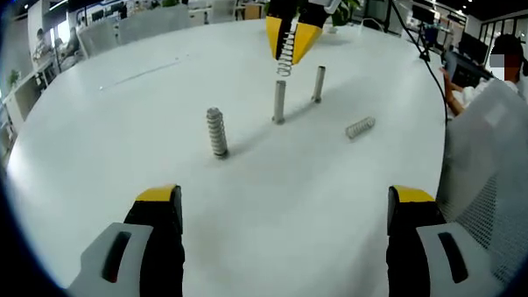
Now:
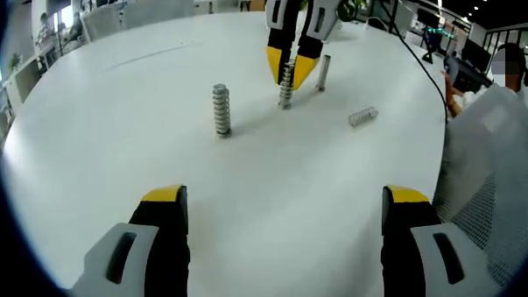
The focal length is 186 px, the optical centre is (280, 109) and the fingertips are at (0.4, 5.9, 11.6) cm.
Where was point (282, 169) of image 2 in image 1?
[279, 187]
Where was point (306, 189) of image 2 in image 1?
[305, 205]
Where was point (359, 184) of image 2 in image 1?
[359, 193]
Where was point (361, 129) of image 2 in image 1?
[359, 139]
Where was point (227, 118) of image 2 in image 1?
[223, 140]
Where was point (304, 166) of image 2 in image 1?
[301, 182]
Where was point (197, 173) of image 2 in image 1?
[195, 191]
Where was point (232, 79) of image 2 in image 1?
[228, 96]
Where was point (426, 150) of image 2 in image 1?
[427, 154]
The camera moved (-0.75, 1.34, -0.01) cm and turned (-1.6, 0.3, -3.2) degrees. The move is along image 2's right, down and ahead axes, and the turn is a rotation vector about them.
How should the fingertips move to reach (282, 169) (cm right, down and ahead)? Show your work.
In image 1: (279, 187)
Lens distortion: too large to triangulate
Depth by eye ≈ 17.0 cm
Right of the camera ≈ 0.2 cm
Down from the camera ≈ 5.7 cm
From the fingertips = (right, down, depth) - fingertips = (0.2, 5.7, 17.0) - (0.4, 5.9, 11.6) = (-0.2, -0.2, 5.4) cm
Is that point where the fingertips would close? no
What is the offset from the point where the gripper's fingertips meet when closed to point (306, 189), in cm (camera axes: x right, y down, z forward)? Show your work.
In image 1: (305, 205)
Lens distortion: too large to triangulate
Depth by eye ≈ 15.3 cm
Right of the camera ≈ 2.3 cm
Down from the camera ≈ 7.1 cm
From the fingertips = (right, down, depth) - fingertips = (2.3, 7.1, 15.3) - (0.4, 5.9, 11.6) = (1.9, 1.2, 3.7) cm
Is that point where the fingertips would close? no
